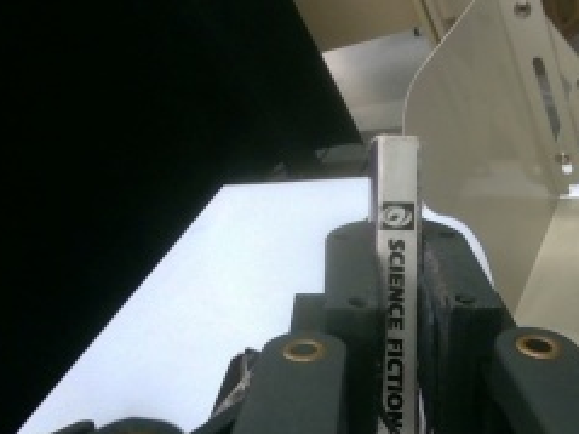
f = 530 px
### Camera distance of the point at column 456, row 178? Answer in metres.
The z-distance from the camera to the point at column 456, row 178 is 0.272 metres.

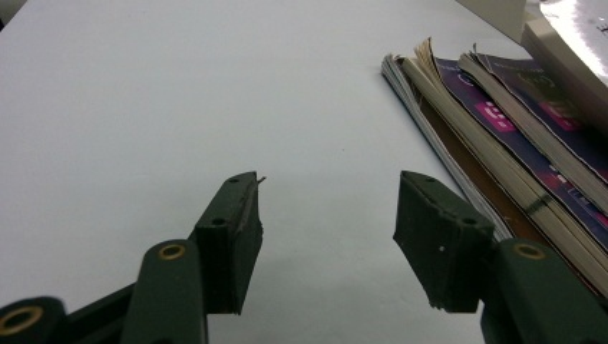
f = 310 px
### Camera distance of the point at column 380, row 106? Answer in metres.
The z-distance from the camera to the point at column 380, row 106 is 0.209 metres.

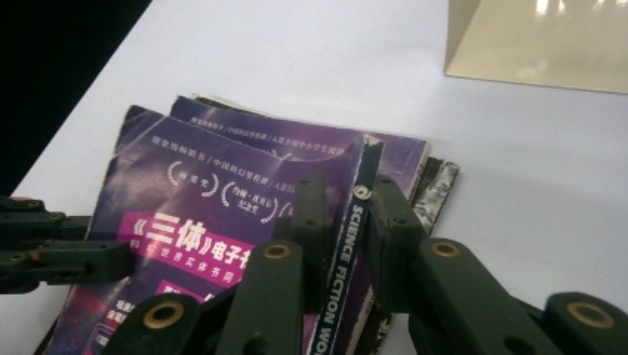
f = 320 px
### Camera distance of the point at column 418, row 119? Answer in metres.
The z-distance from the camera to the point at column 418, row 119 is 0.171 metres.

